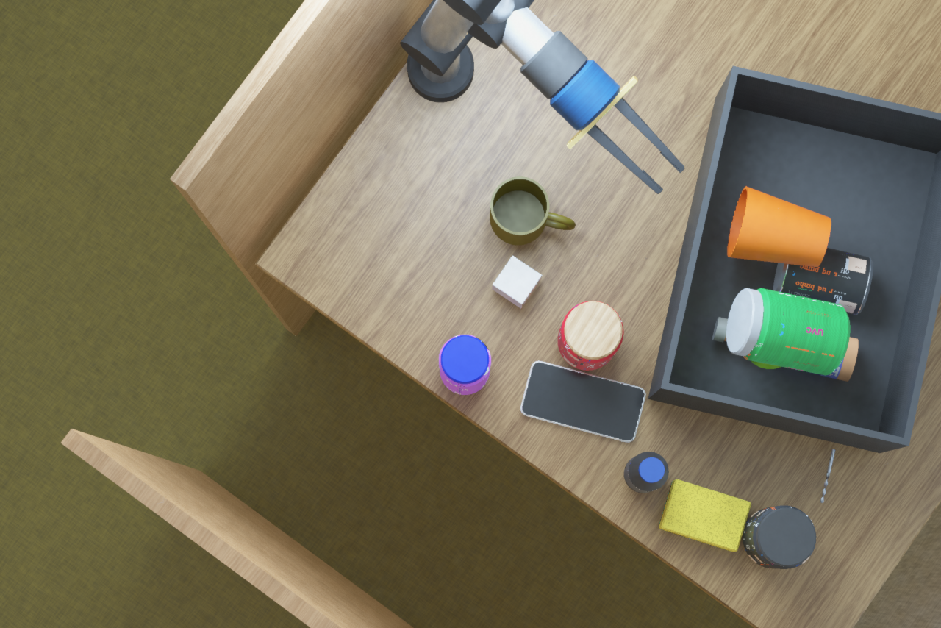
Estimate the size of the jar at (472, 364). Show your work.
True size ≈ 6.1 cm
Edge pixels: (439, 364), (490, 364)
Size in the image = 490 − 439 = 51 px
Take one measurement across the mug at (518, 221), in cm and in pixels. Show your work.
True size ≈ 8.1 cm
Edge pixels: (500, 239), (547, 196)
Size in the image = √((547 − 500)² + (239 − 196)²) = 64 px
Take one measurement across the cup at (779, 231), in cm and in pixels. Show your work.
True size ≈ 7.4 cm
Edge pixels: (772, 261), (787, 202)
Size in the image = √((787 − 772)² + (261 − 202)²) = 61 px
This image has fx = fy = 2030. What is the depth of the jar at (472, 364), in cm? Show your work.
Depth = focal length × true size / size in the image = 2030 × 6.1 / 51 = 242.8 cm
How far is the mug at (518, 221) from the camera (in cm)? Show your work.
Depth = focal length × true size / size in the image = 2030 × 8.1 / 64 = 256.9 cm
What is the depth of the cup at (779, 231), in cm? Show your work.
Depth = focal length × true size / size in the image = 2030 × 7.4 / 61 = 246.3 cm
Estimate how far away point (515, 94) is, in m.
2.620
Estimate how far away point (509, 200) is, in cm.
260.0
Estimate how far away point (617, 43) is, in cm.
262.9
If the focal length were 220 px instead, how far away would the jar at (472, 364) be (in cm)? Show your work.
Depth = focal length × true size / size in the image = 220 × 6.1 / 51 = 26.3 cm
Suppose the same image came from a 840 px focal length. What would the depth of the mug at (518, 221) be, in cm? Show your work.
Depth = focal length × true size / size in the image = 840 × 8.1 / 64 = 106.3 cm
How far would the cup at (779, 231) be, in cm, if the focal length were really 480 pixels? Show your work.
Depth = focal length × true size / size in the image = 480 × 7.4 / 61 = 58.2 cm
